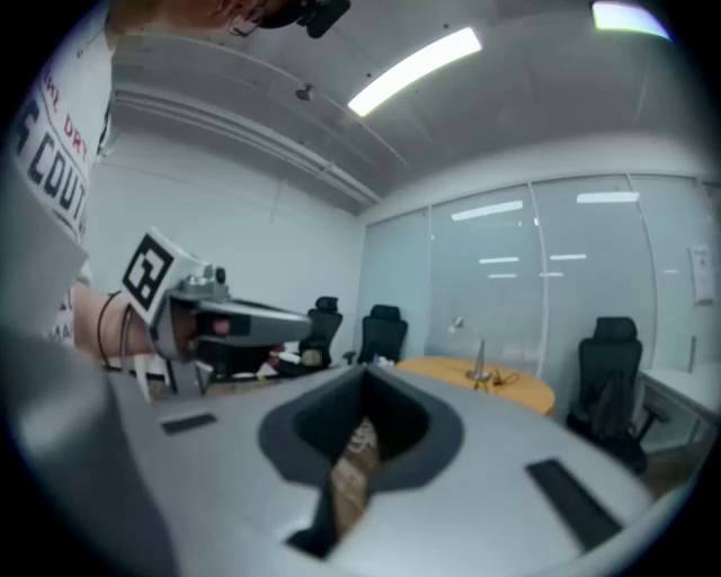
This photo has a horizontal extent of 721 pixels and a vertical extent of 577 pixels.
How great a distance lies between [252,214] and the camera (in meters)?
1.783

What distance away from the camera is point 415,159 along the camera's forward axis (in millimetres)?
2171

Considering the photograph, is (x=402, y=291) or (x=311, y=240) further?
(x=311, y=240)

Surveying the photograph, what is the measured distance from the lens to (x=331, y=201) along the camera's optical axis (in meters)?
2.526

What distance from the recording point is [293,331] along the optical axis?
5.88 inches

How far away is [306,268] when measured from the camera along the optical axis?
2203 millimetres

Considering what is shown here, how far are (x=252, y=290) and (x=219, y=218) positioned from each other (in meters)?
0.946

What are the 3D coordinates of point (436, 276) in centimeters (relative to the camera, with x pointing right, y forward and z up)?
(76.1, 171.3, 7.7)

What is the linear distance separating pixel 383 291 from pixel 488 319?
1.268m

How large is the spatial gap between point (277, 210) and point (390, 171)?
6.175 ft

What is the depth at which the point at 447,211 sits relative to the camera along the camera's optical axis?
1.718 metres

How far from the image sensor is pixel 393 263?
2.168 meters

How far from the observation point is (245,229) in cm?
172.3

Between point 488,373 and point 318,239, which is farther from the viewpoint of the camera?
point 318,239

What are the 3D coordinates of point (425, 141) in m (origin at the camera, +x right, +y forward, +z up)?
(0.944, 2.100, 2.227)

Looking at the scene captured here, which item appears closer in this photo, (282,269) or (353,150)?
(282,269)

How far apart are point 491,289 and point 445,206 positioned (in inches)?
41.42

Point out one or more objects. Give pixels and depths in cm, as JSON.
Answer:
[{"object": "lamp", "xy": [480, 362], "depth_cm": 88.0}]
